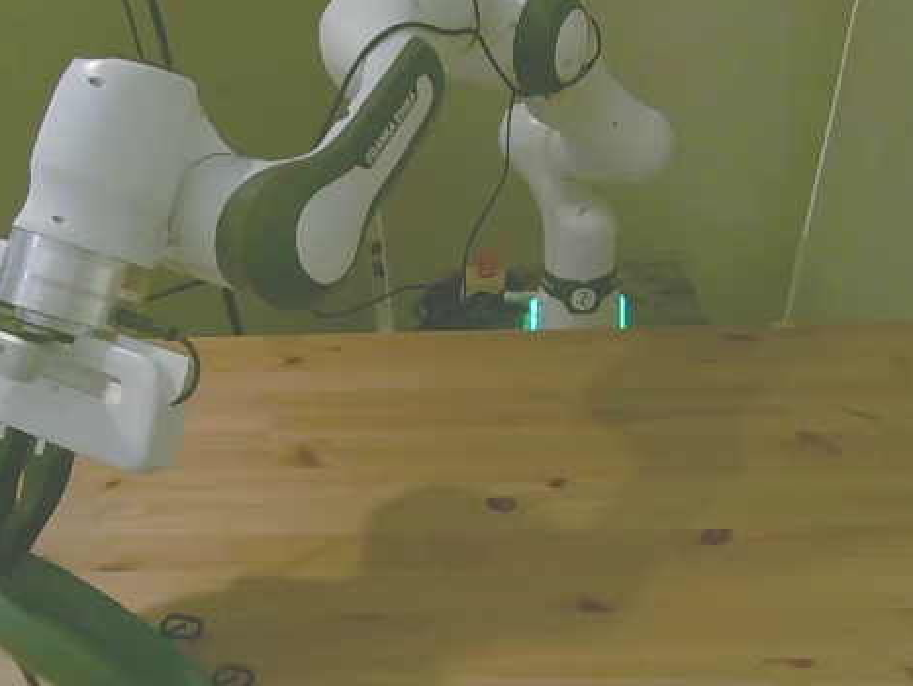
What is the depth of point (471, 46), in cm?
74.5
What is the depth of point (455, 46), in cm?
66.9
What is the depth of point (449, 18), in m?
0.648
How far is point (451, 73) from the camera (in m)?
0.806
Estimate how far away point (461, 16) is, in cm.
65.6
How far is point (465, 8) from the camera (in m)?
0.657
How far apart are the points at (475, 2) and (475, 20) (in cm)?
1.5
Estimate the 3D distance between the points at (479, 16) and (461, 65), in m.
0.100
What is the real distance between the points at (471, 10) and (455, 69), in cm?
12.8
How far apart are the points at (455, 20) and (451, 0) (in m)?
0.015
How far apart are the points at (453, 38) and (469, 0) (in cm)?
3.4
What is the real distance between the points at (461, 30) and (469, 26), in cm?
1.4
